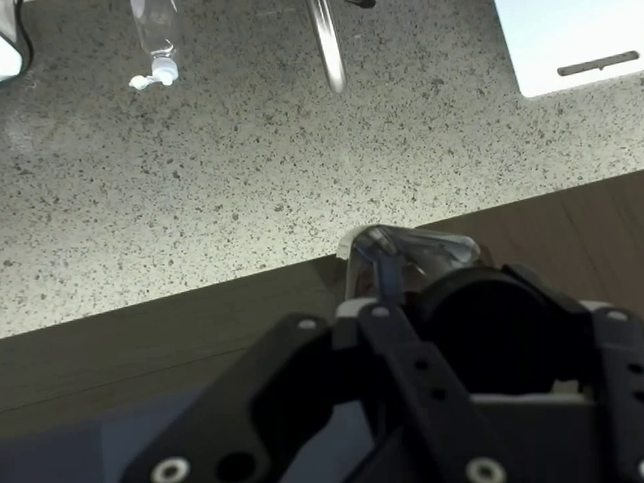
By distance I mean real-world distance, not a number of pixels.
how far is it the spot at pixel (382, 341) to the spot at pixel (76, 368)
Reply in plain English.

The Euclidean distance from the spot at pixel (382, 341) to the spot at pixel (76, 368) measures 33.0 centimeters.

Tell me whether the spot at pixel (24, 102) is closer to the camera than the spot at pixel (76, 368). (yes/no)

no

The spot at pixel (238, 260) — depth? Reply in plain English.

The distance from the camera to the spot at pixel (238, 260) is 68.3 centimeters.

